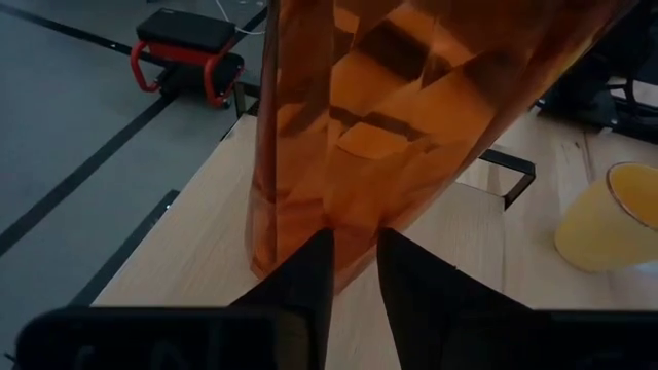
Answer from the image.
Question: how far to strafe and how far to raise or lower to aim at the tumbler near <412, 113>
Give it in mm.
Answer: Right: 11 millimeters / up: 44 millimeters

